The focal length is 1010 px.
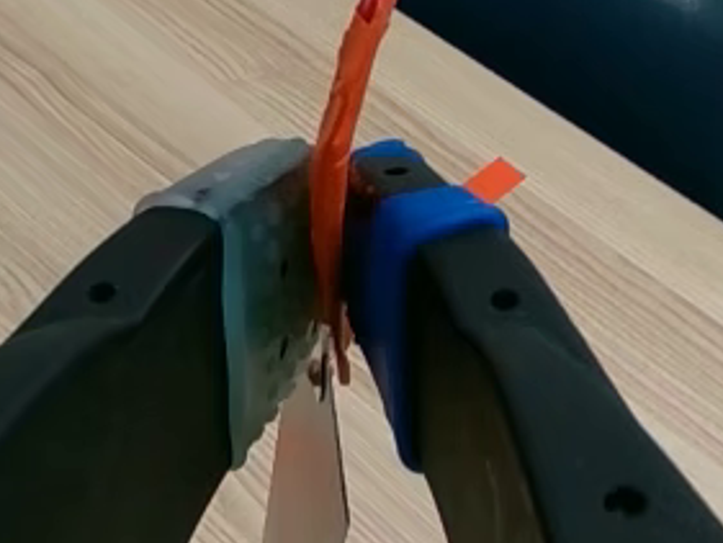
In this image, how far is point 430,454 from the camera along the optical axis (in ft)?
0.335

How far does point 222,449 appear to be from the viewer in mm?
111

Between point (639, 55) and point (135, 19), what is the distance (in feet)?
1.006

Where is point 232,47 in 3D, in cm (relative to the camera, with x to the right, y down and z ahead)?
(-7.5, -13.1, 58.7)

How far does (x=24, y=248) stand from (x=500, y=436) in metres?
0.421

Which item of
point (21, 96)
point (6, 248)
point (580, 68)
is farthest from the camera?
point (580, 68)

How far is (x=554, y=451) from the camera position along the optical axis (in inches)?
2.77

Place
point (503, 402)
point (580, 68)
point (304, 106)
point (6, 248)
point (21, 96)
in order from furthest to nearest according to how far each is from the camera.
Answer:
point (580, 68) → point (304, 106) → point (21, 96) → point (6, 248) → point (503, 402)

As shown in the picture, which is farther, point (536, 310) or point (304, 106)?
point (304, 106)

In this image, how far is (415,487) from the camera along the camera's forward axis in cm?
42.0

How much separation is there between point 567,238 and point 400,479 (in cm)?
17.8

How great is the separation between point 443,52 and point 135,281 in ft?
1.812

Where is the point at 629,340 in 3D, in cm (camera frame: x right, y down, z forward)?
(13.1, 3.4, 49.4)

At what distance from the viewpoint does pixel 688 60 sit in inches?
23.38

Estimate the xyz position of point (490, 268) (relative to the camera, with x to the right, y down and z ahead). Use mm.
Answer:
(12, 0, 94)

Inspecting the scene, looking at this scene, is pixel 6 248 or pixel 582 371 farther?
pixel 6 248

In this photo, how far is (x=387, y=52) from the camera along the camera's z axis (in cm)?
61.1

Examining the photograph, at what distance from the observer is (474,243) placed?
9.9cm

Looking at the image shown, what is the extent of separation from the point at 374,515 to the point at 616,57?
345 millimetres

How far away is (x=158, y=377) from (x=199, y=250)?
1.3 centimetres

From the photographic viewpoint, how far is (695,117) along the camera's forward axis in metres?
0.594

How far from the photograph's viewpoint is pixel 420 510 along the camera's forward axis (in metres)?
0.414
